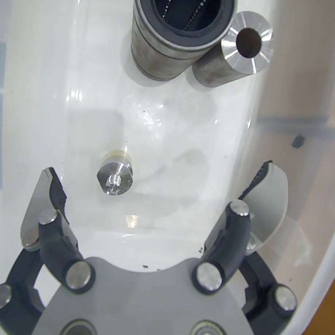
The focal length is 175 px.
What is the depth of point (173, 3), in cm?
10.5
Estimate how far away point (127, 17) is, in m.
0.140
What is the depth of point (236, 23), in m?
0.102
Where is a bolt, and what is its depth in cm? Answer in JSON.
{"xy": [114, 179], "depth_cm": 11.4}
